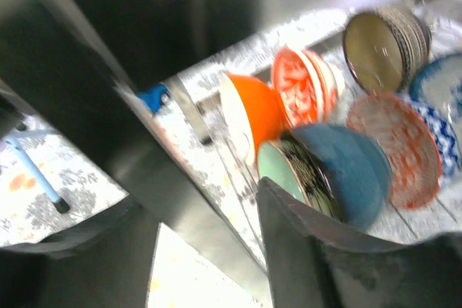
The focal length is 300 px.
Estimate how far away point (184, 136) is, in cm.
51.3
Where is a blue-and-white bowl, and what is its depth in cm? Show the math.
Position in the image: (440, 128)
Edges: (421, 102), (454, 175)
Apparent size = √((454 - 421)² + (175 - 102)²) = 80 px
Real size ≈ 6.7 cm
Distance = focal length × real size / apparent size = 300 × 6.7 / 80 = 25.1 cm
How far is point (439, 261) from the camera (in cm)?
3.6
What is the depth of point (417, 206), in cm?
27.0
